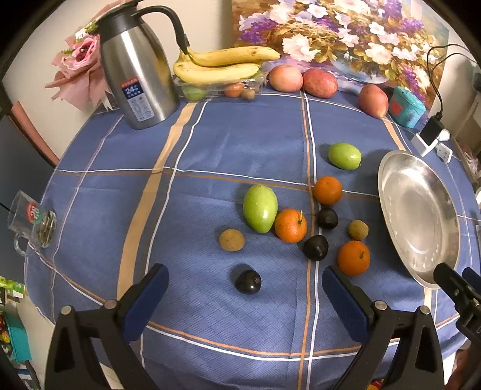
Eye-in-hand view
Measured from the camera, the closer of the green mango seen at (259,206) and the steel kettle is the green mango.
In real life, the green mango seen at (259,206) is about 5.2cm long.
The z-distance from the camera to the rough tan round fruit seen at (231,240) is 18.5cm.
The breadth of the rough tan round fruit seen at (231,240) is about 2.7cm.
